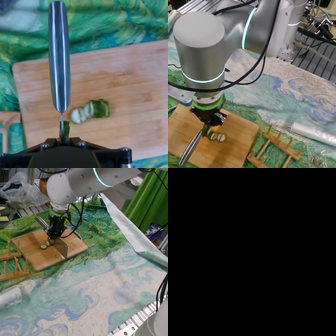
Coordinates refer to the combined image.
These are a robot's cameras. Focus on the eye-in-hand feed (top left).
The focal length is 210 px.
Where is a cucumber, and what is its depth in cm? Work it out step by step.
Position in the image: (91, 110)
Edge pixels: (70, 116), (108, 106)
Span in pixels = √((108 - 70)² + (116 - 106)²) = 39 px
Physical span ≈ 7.9 cm
Depth = focal length · physical span / span in pixels = 210 · 7.9 / 39 = 42.5 cm
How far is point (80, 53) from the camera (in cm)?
41.2
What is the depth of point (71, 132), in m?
0.426
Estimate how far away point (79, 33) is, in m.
0.396
